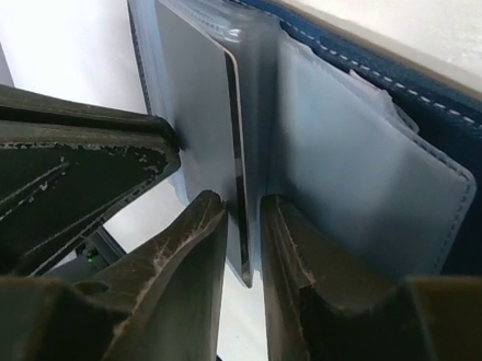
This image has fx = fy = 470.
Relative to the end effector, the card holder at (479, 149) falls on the right.
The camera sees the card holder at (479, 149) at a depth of 87 millimetres.
